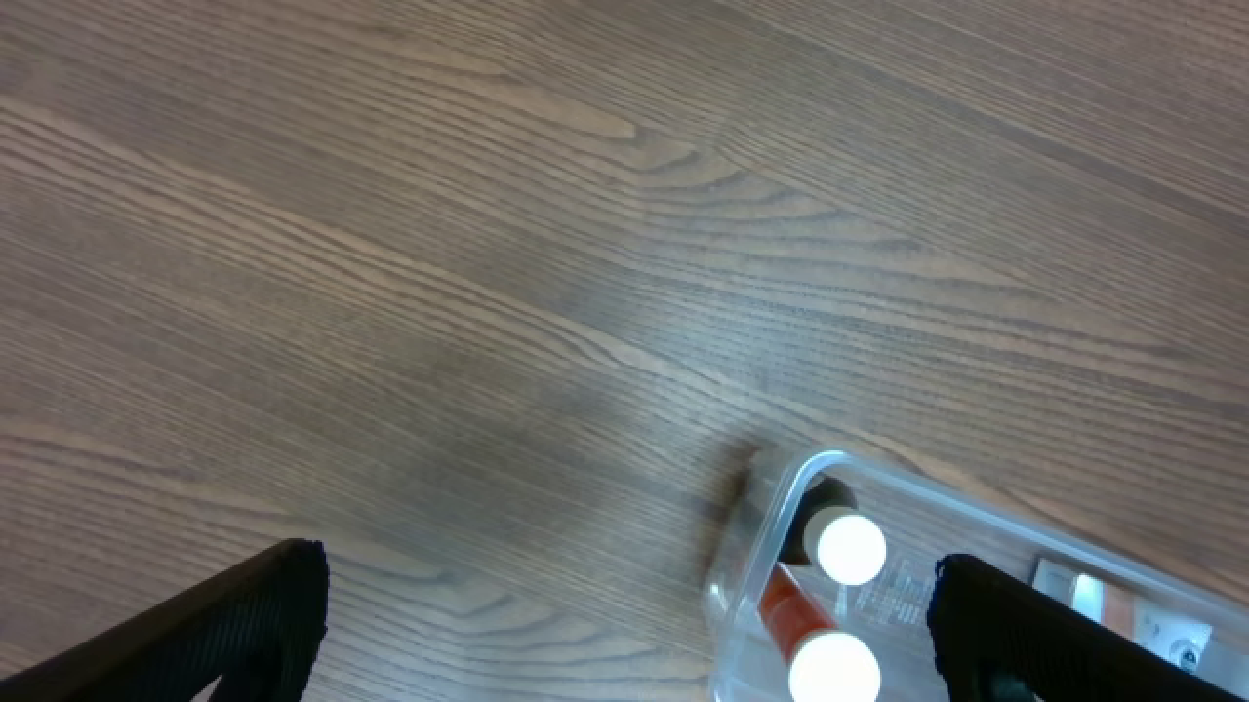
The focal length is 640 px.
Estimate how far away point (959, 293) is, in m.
0.387
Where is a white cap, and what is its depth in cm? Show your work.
Position in the image: (834, 669)
Endpoints: (791, 665), (877, 665)
Apparent span = 877 - 791 = 86 px
Physical span ≈ 3.2 cm
Depth = focal length · physical span / apparent span = 640 · 3.2 / 86 = 23.8 cm
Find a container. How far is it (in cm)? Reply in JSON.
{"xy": [933, 523], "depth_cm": 38.3}
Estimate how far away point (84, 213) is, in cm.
35.4
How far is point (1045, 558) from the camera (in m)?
0.387
